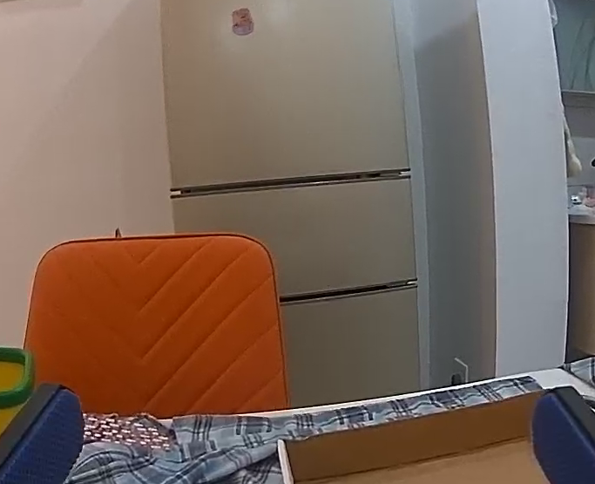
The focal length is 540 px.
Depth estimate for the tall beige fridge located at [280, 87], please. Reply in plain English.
In camera coordinates, the tall beige fridge located at [280, 87] has a depth of 110.0 cm.

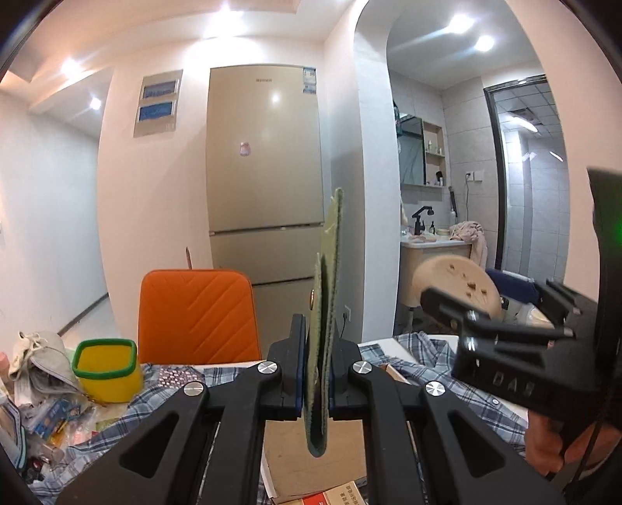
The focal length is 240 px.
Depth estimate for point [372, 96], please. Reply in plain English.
In camera coordinates, point [372, 96] has a depth of 110.0 cm.

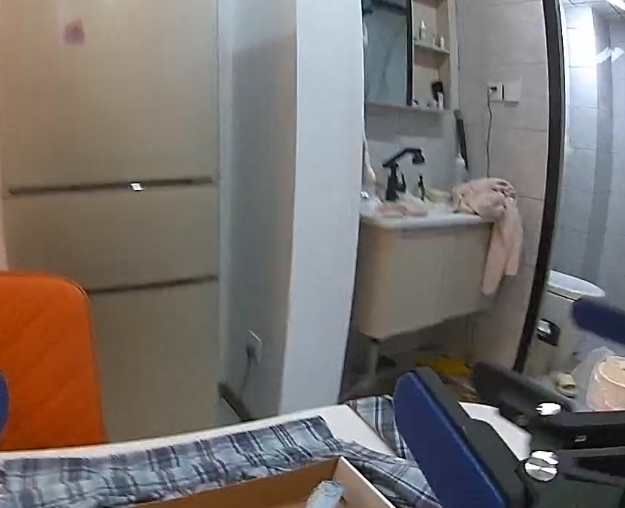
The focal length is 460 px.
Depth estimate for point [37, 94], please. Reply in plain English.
In camera coordinates, point [37, 94] has a depth of 80.6 cm.

